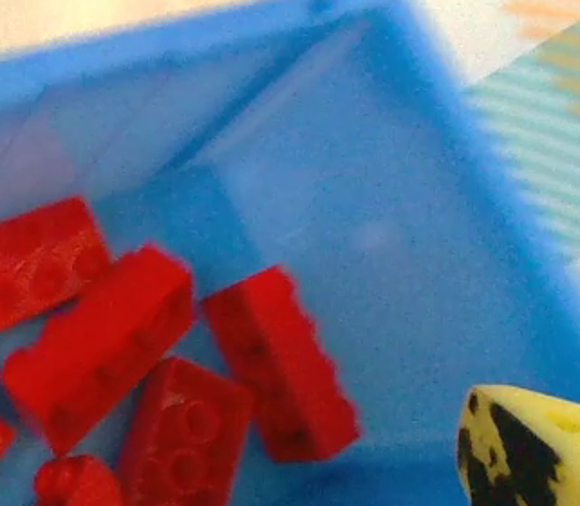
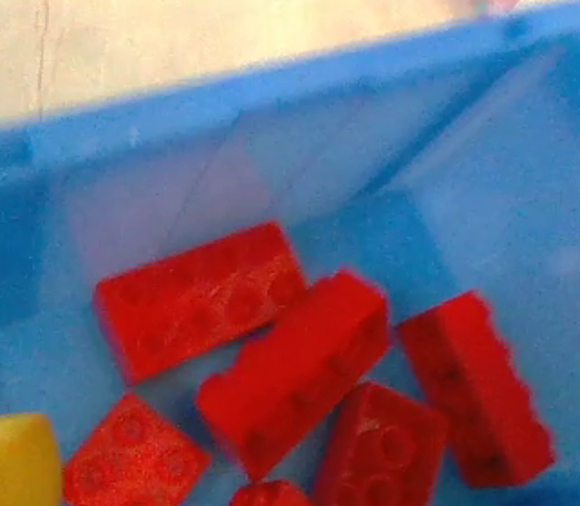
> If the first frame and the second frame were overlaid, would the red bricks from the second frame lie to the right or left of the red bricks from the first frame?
right
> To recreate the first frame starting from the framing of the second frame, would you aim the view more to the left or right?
right
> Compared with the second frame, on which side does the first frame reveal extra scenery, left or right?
right
